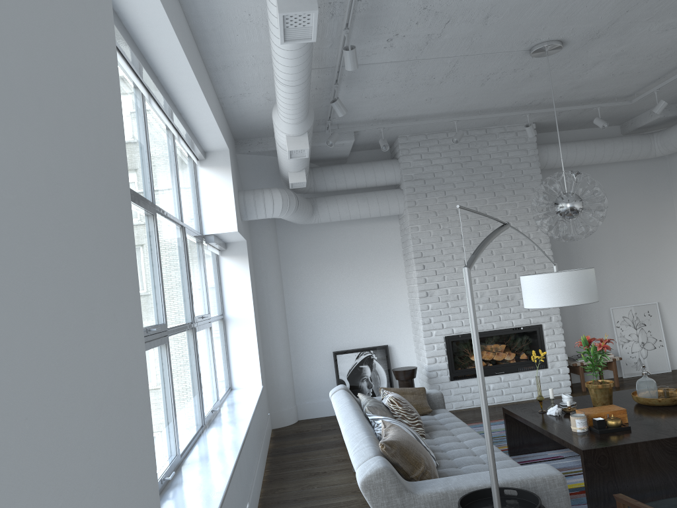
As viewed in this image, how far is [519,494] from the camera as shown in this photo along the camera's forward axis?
262cm

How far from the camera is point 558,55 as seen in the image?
4863 mm

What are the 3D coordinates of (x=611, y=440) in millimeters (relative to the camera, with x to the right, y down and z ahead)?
(1673, 1142, 3598)

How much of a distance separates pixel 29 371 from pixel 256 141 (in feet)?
17.9

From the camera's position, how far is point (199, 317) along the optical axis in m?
4.73

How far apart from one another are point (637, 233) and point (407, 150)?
330 cm

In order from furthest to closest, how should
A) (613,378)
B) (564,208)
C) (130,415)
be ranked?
(613,378)
(564,208)
(130,415)

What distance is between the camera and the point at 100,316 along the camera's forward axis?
1.40 metres

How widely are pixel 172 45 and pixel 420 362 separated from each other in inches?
195

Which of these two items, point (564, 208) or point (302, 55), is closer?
point (302, 55)

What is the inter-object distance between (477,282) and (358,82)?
2963 millimetres

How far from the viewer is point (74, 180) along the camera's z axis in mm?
1329

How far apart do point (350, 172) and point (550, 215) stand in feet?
9.73

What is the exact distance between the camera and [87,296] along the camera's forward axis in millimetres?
1329

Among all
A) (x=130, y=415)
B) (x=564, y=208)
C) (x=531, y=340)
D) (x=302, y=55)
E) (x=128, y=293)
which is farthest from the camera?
(x=531, y=340)

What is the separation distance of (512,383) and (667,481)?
3.25 metres

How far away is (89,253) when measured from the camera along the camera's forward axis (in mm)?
1374

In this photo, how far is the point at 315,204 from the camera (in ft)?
22.5

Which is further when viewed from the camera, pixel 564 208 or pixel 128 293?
pixel 564 208

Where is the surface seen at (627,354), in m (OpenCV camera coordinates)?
(3.65, 1.26, 7.40)

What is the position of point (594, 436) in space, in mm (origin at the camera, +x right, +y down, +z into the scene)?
(1621, 1156, 3720)

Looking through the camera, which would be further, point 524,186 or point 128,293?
point 524,186

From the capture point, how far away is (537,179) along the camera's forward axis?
6.94 m
